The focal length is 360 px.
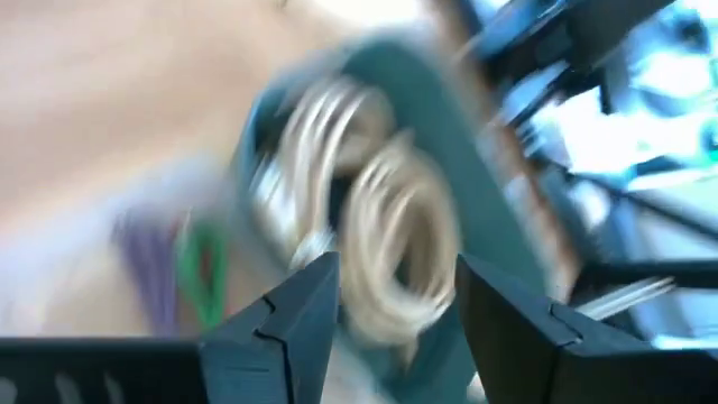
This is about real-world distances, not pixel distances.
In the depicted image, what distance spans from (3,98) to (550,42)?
52.3 centimetres

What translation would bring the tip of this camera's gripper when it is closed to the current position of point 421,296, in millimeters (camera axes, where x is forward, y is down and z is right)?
(173, 52, 36)

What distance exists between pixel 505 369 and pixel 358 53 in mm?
226

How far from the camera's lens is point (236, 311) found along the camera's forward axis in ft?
0.889

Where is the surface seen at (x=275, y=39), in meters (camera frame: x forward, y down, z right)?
(0.328, -0.150, -0.079)

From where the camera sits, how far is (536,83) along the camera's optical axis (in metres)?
0.501

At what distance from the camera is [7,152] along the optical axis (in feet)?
0.693

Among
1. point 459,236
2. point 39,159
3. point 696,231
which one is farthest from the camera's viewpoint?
point 696,231

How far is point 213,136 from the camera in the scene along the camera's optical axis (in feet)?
0.930

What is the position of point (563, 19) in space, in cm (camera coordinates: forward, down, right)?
(42.2, -21.9, 23.7)

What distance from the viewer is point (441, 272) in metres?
0.301

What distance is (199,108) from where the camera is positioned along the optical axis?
0.280 m

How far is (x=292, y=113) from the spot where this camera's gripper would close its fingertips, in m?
0.146

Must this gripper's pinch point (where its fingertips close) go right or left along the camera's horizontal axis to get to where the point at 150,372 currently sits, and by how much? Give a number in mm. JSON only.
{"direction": "left", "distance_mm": 31}

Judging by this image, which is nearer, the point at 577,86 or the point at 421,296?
the point at 421,296

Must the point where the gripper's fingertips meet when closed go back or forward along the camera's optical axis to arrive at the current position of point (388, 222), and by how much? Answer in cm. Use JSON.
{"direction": "forward", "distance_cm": 15.6}

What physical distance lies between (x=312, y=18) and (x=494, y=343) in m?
0.359

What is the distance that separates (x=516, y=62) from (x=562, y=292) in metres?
0.349

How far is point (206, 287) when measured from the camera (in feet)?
0.857

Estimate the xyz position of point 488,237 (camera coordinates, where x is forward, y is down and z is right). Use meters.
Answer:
(0.326, 0.029, 0.114)

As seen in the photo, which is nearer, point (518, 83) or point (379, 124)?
point (379, 124)

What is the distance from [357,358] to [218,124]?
0.212m

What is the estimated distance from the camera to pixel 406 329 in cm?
27.7

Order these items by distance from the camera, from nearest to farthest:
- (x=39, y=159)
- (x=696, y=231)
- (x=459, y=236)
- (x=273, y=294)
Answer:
(x=273, y=294)
(x=39, y=159)
(x=459, y=236)
(x=696, y=231)

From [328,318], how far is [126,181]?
8.78 inches

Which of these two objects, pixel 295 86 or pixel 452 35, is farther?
pixel 452 35

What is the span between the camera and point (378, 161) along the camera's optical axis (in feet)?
0.877
